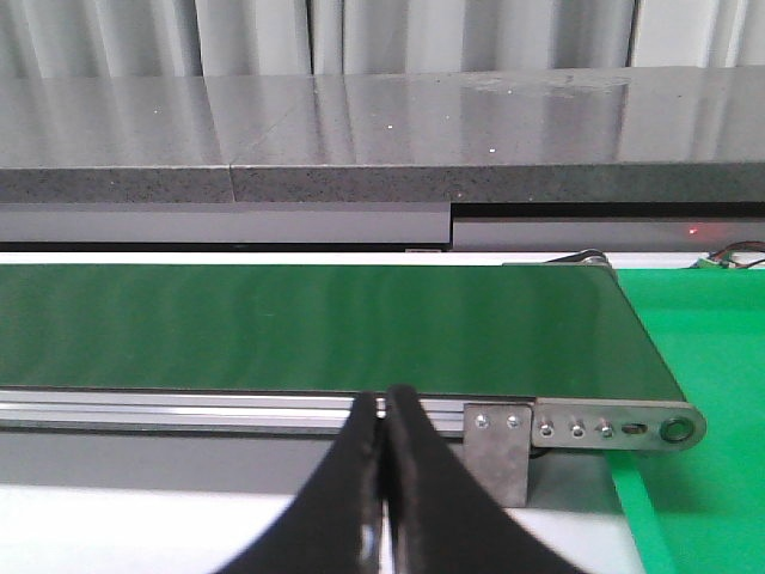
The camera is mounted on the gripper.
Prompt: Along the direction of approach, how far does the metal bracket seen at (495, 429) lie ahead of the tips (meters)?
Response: 0.154m

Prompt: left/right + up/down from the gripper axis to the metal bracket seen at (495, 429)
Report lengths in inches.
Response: 2.2in right, 4.2in down

